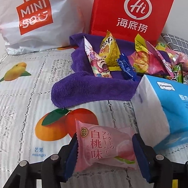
Give me the range from the camera to the pink peach-flavour snack packet at 107,149. [millimetres] -> 96
Need depth of the fruit-print counter at 17,99 from the camera. [millimetres] -> 152
What's the camera's distance to the spot at 129,185? [millimetres] -> 87
